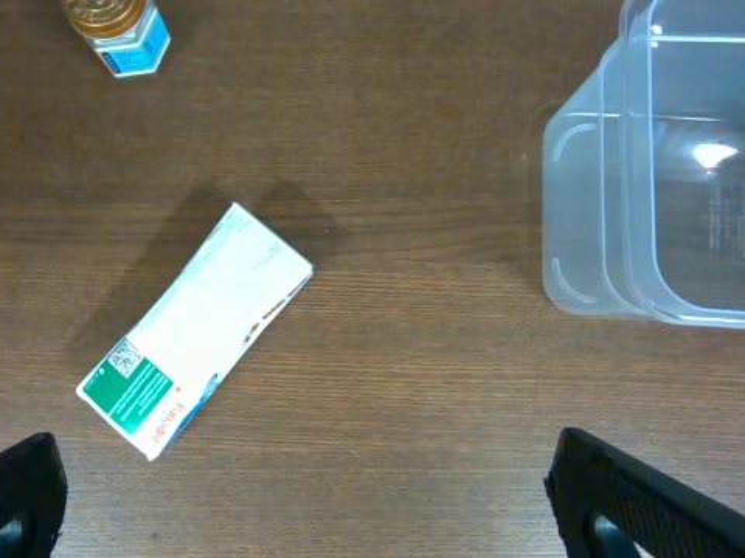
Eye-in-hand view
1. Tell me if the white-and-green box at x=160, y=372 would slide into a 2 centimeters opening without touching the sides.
No.
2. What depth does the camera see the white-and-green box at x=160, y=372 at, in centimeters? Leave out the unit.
23.4
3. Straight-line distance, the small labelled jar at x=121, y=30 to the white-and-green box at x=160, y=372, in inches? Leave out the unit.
6.8
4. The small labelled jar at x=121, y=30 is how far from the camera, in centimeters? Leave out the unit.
25.1
